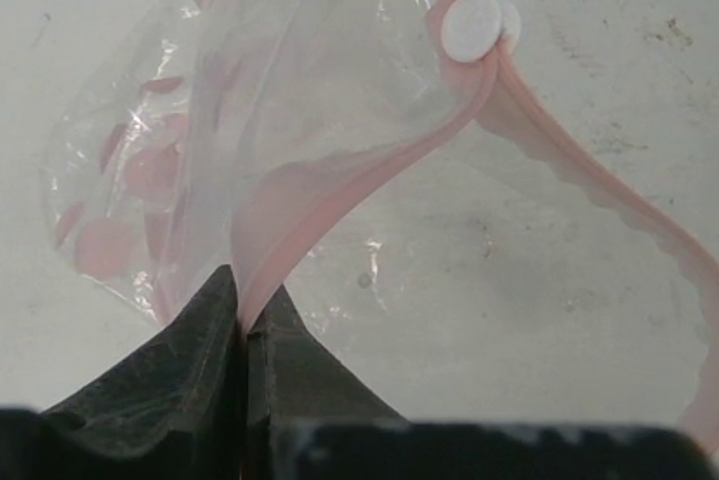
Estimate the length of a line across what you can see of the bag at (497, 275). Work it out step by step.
Physical size ≈ 34.3 cm
Opposite edges: (155, 11), (716, 445)
Size in the image = √((716 − 155)² + (445 − 11)²) = 709 px
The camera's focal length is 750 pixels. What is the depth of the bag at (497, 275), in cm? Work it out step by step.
Depth = focal length × physical size / size in the image = 750 × 34.3 / 709 = 36.3 cm
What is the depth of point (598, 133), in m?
0.356
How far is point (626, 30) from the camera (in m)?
0.361
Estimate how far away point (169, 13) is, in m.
0.407
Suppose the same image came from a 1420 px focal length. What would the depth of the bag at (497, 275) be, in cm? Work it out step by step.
Depth = focal length × physical size / size in the image = 1420 × 34.3 / 709 = 68.7 cm
